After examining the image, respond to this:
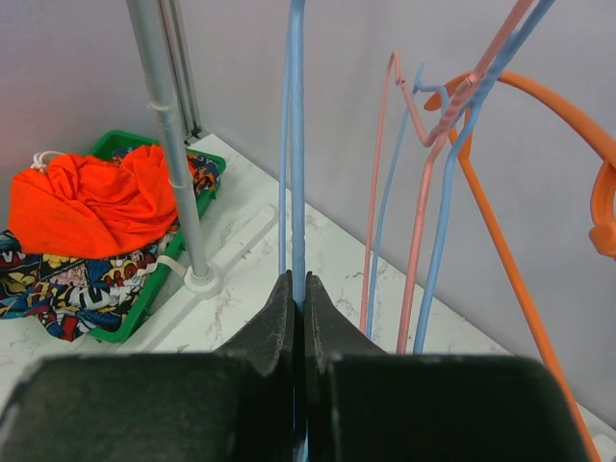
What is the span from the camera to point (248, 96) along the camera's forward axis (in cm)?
68.1

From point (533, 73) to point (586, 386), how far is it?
1.514ft

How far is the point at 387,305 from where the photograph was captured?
2.056 ft

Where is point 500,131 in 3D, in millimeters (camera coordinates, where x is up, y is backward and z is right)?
(112, -415, 216)

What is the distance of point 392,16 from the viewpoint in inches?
16.57

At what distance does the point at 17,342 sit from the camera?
0.543m

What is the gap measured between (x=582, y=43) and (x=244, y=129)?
1.844 ft

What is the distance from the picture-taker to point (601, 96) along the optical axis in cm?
33.7

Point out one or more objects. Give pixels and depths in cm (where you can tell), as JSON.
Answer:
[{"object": "pink hanger", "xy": [416, 250]}, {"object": "green basket", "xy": [144, 284], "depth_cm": 54.7}, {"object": "orange hanger", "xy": [500, 241]}]

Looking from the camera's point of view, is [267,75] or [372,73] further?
[267,75]

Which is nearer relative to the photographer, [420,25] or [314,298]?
[314,298]

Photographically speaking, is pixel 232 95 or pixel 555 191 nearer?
pixel 555 191

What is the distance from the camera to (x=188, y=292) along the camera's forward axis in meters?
0.591

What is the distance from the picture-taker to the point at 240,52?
24.63 inches

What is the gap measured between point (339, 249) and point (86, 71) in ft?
1.735

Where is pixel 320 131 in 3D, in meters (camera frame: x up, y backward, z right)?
(0.163, -0.610, 0.022)

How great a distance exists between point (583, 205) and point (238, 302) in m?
0.479

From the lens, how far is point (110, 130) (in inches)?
28.67
